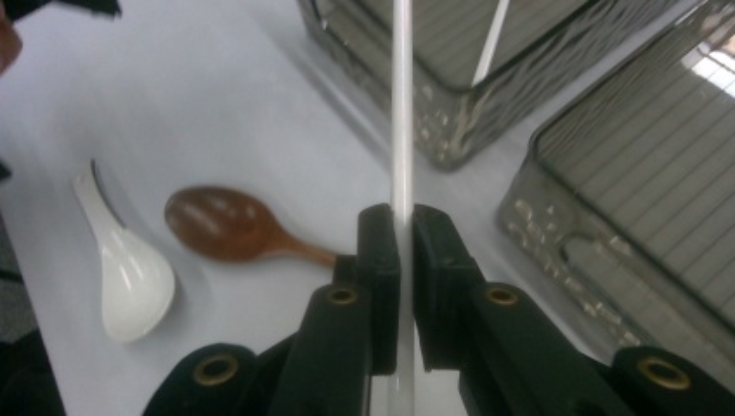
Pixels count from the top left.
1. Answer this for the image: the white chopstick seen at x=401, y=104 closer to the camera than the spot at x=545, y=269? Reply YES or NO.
YES.
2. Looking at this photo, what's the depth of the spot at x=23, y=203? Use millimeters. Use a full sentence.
Seen from the camera, the spot at x=23, y=203 lies at a depth of 241 mm.
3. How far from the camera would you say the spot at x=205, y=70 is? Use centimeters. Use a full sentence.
Relative to the camera, the spot at x=205, y=70 sits at a depth of 26.2 cm.
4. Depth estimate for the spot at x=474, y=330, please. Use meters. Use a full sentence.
In this image, the depth of the spot at x=474, y=330 is roughly 0.064 m.
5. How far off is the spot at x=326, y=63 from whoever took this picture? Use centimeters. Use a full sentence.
The spot at x=326, y=63 sits 25.2 cm from the camera.
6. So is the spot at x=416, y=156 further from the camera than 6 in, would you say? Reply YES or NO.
YES.
